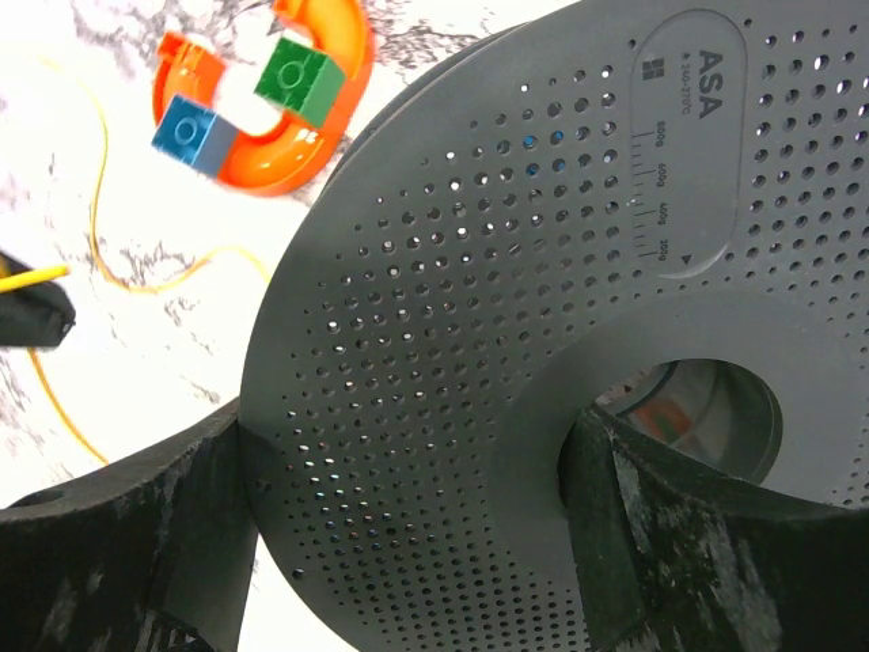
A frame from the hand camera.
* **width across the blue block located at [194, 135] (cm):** 3.7
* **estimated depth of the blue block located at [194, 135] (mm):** 278
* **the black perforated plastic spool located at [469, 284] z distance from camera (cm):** 10.0
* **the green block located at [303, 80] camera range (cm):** 25.9
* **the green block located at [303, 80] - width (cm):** 3.8
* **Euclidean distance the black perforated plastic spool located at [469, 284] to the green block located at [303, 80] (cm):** 20.7
